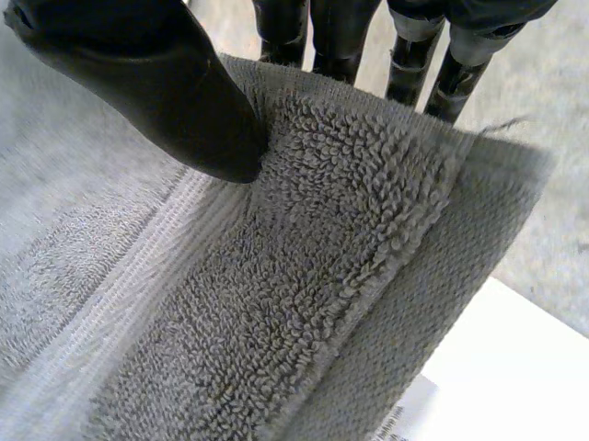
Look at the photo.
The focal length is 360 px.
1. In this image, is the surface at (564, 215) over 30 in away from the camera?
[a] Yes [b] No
[b] No
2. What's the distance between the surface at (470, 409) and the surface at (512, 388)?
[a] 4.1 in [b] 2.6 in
[b] 2.6 in
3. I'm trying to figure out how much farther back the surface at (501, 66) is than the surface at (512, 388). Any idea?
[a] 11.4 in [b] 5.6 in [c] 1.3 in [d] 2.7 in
[b] 5.6 in
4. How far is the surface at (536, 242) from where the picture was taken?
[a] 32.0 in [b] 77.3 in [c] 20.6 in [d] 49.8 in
[c] 20.6 in
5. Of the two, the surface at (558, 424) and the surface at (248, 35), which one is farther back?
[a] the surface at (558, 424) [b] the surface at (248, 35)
[b] the surface at (248, 35)
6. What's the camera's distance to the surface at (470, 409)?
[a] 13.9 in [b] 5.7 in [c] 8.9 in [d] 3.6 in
[a] 13.9 in
